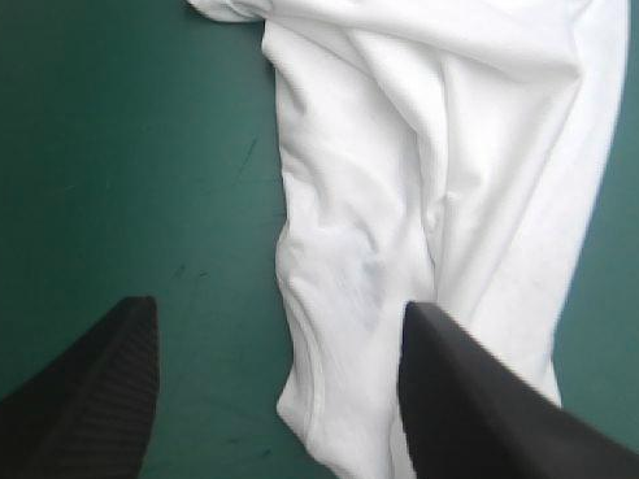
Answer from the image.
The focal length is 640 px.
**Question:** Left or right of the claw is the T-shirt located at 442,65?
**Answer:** right

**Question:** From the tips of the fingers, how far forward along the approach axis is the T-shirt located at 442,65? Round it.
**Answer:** around 26 cm

